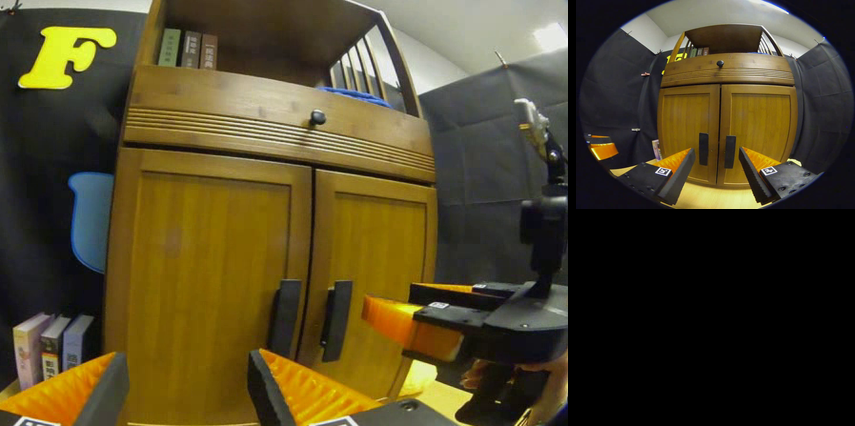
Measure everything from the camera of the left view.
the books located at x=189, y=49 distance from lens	25.9 in
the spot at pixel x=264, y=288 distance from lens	16.7 in
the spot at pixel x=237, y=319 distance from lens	16.0 in
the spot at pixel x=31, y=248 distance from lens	23.5 in
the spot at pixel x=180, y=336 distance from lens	14.7 in
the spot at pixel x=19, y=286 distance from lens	22.3 in
